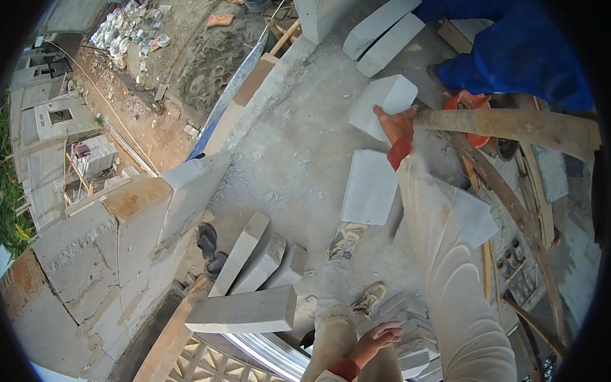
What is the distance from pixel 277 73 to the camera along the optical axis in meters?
0.71

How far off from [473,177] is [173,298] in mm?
2145

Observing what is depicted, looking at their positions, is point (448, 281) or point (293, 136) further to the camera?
point (293, 136)

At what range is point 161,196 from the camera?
40.6 centimetres

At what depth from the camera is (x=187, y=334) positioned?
2.771 ft

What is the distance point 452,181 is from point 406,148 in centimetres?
64.1

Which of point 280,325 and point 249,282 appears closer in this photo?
point 280,325

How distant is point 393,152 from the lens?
414 millimetres

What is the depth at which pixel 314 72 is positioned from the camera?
720 mm

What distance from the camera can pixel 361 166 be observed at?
755 mm

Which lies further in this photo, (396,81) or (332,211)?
(332,211)

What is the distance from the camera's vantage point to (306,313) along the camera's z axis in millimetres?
1142

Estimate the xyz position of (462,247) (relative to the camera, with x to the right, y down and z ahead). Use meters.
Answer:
(0.234, 0.080, 0.227)

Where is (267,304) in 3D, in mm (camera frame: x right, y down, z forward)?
(-156, 469, 743)

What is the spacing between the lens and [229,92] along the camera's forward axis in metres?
2.88

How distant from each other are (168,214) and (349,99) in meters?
0.76

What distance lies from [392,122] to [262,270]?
0.74 m

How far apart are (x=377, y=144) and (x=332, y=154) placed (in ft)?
0.63

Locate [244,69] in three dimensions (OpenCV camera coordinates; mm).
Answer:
(-986, -2020, 2825)

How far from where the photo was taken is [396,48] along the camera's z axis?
500 mm

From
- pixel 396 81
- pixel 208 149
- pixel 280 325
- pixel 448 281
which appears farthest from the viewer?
pixel 208 149

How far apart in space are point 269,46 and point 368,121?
5.671 feet

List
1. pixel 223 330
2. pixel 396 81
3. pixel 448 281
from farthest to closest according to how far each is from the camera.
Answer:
1. pixel 223 330
2. pixel 396 81
3. pixel 448 281
